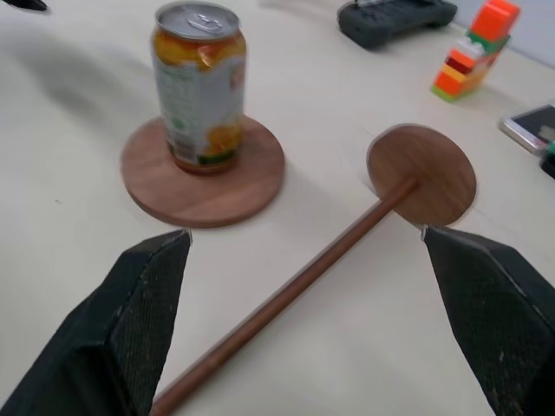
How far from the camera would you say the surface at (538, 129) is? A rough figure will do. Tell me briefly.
42 centimetres from the camera.
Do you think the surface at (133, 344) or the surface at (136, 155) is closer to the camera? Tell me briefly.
The surface at (133, 344) is nearer the lens.
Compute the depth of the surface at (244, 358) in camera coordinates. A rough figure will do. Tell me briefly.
21 centimetres or so.
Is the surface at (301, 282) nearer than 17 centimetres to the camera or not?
No
